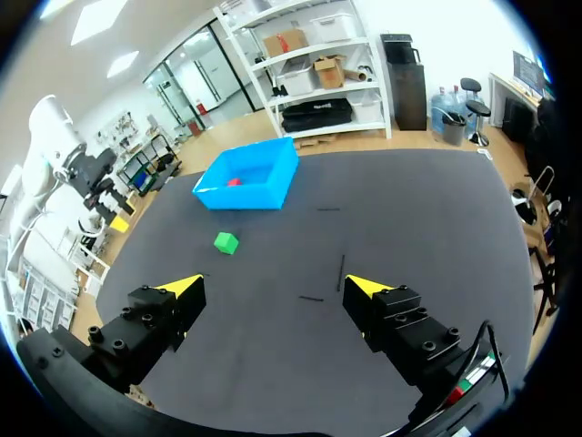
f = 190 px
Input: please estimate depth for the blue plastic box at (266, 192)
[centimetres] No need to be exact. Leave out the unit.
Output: 36
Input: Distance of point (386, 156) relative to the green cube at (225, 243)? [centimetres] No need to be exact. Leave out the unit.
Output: 39
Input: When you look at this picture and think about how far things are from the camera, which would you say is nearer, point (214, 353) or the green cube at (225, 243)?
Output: point (214, 353)
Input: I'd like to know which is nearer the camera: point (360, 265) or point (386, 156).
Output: point (360, 265)
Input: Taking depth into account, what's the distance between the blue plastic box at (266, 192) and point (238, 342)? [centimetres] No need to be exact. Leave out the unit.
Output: 26
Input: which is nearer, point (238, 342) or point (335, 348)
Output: point (335, 348)
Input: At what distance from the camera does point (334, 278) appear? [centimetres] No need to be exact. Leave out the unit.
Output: 26
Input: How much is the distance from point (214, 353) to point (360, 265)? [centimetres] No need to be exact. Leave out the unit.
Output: 27
